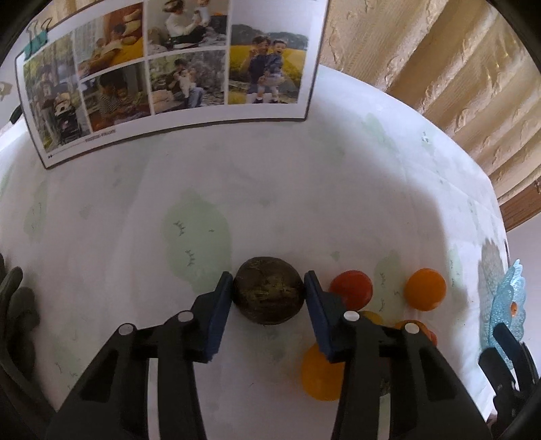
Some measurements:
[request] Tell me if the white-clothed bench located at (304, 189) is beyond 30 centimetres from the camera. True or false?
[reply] False
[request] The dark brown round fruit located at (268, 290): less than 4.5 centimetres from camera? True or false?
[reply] False
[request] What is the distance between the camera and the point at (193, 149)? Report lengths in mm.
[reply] 157 millimetres from the camera.
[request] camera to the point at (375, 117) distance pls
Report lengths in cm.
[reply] Looks like 22.9 centimetres.
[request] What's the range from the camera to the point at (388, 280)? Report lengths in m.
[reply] Close to 0.148 metres.
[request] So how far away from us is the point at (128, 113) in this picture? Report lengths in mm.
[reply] Its depth is about 131 millimetres.
